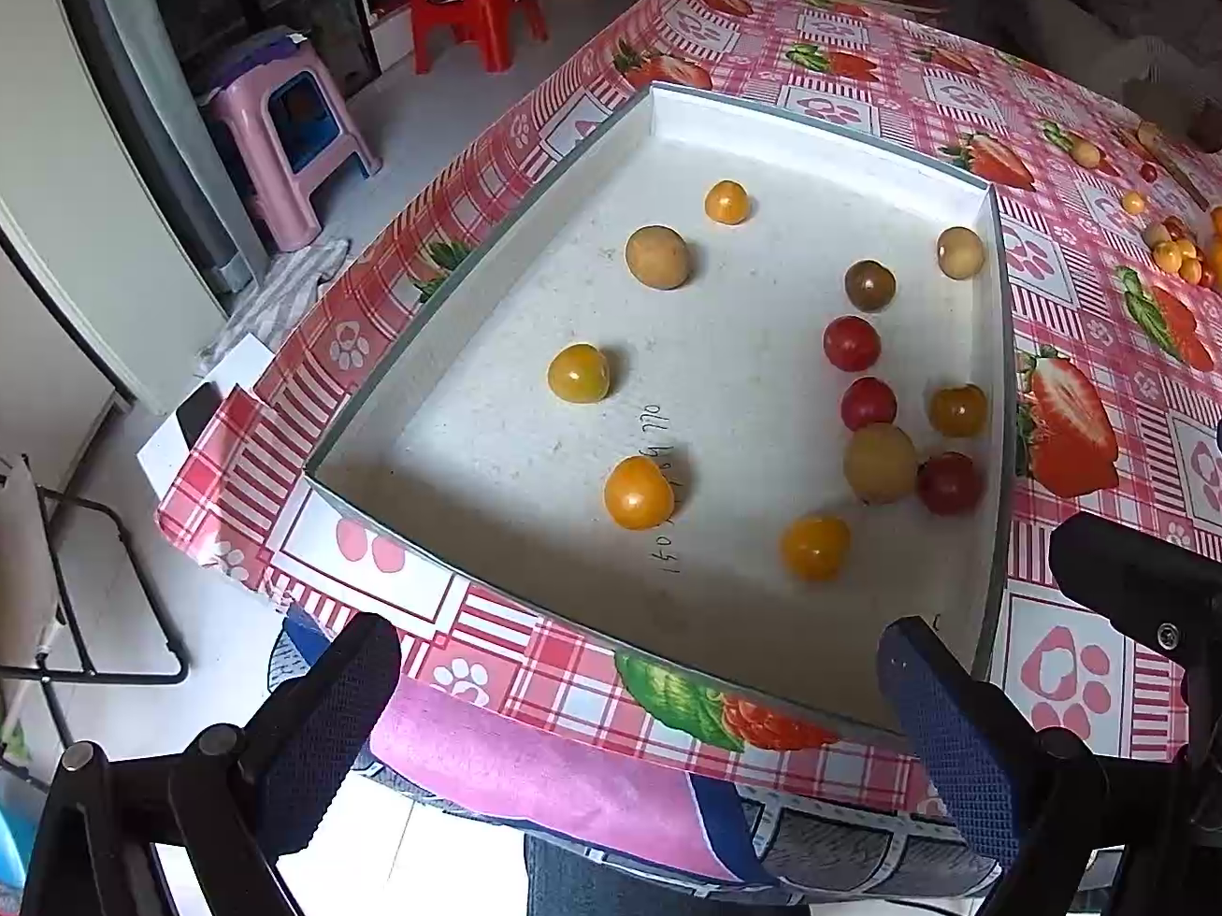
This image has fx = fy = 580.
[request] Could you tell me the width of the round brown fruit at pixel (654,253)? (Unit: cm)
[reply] 2.5 cm
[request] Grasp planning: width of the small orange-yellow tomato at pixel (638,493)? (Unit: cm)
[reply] 2.0 cm
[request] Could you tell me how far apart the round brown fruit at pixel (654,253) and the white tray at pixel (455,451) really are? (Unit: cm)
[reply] 10.9 cm
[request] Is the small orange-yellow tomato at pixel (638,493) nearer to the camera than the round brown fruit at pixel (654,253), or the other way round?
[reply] the small orange-yellow tomato
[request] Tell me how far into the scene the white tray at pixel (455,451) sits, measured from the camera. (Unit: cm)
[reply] 20.0 cm
